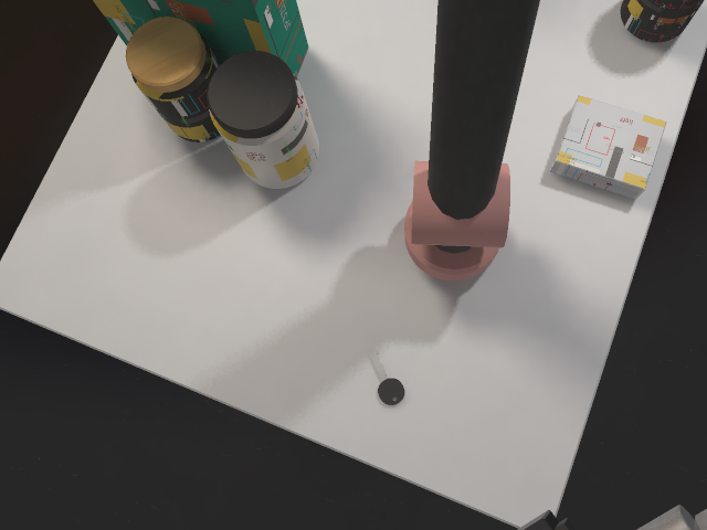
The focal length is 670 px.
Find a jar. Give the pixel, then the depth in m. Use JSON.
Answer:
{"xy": [175, 74], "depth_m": 0.579}

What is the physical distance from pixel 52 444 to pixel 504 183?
4.395 feet

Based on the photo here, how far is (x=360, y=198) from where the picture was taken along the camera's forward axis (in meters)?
0.663

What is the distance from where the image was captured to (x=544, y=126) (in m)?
0.664

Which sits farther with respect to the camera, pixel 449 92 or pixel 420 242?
pixel 420 242

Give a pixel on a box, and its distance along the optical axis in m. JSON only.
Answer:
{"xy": [609, 147], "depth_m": 0.624}

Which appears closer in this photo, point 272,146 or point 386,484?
point 272,146

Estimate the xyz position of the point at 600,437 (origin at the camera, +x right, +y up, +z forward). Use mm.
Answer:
(517, -362, 1406)

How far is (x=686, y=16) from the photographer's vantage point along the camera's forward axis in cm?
63.0

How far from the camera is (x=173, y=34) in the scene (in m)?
0.589

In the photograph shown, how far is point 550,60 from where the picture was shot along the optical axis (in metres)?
0.681

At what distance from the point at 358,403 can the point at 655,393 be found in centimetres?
103.3

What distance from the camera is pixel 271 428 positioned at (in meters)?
1.467

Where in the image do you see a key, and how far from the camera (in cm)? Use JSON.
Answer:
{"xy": [387, 383], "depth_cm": 61.4}

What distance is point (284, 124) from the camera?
558 millimetres

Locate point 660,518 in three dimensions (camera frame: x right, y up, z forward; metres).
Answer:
(0.144, -0.119, 0.315)

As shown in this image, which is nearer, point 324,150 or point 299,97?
point 299,97

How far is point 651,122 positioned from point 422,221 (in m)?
0.263

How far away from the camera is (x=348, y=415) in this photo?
61.3cm

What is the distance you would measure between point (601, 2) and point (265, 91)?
14.86 inches
